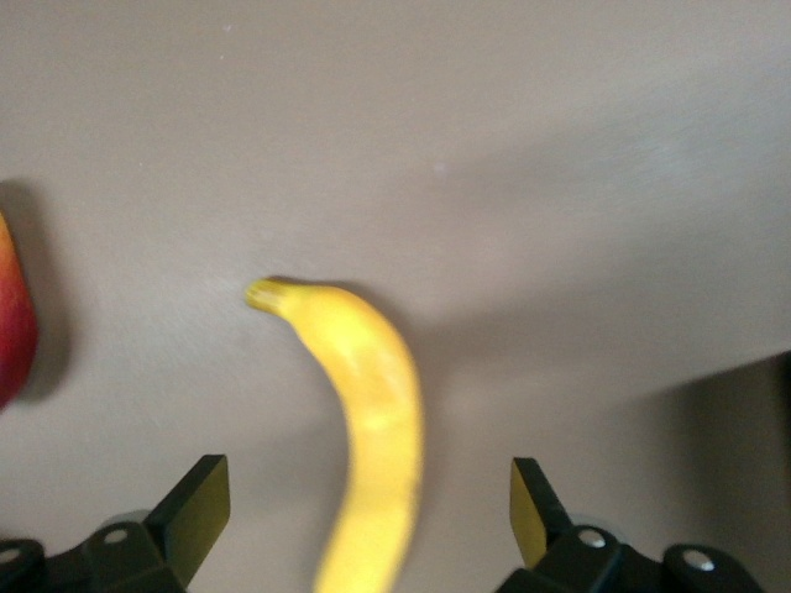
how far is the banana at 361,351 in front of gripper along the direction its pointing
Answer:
6.0 centimetres ahead.
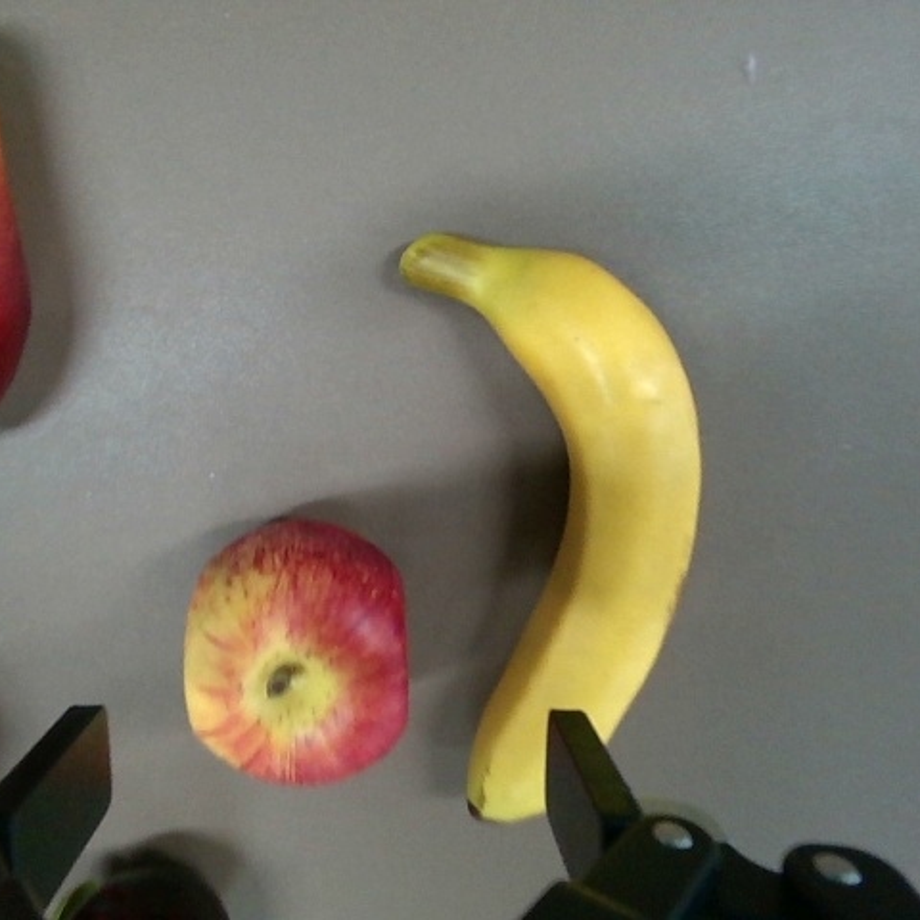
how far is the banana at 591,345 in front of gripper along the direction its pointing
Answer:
5.0 centimetres ahead.
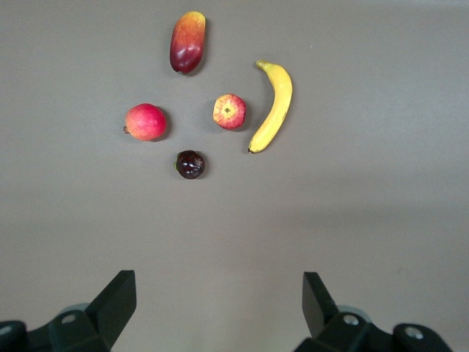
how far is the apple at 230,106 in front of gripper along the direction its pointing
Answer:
40.2 centimetres ahead.
